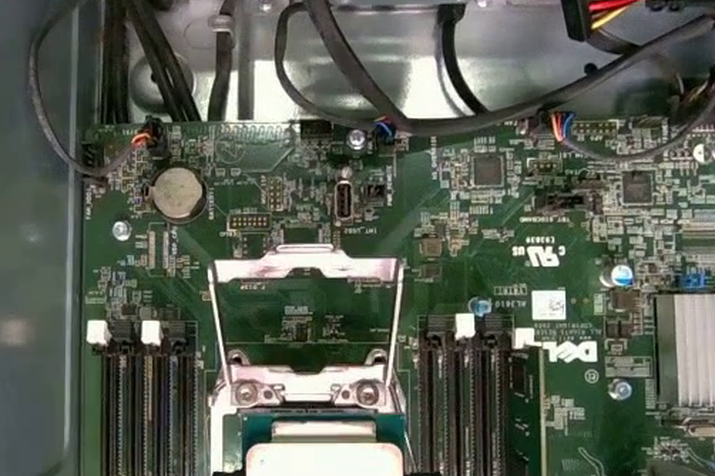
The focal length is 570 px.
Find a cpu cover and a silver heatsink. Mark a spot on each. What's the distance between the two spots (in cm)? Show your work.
Cpu cover: pixel (304, 309), depth ≈ 22.3 cm
Silver heatsink: pixel (698, 345), depth ≈ 20.7 cm
Difference across the image ≈ 14.7 cm
Depth difference = 22.3 - 20.7 = 1.6 cm
Total distance = sqrt(difference across the image^2 + depth difference^2) = sqrt(14.7^2 + 1.6^2) = 14.8 cm
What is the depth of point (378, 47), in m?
0.242
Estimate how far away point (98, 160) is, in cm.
22.6
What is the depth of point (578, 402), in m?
0.216
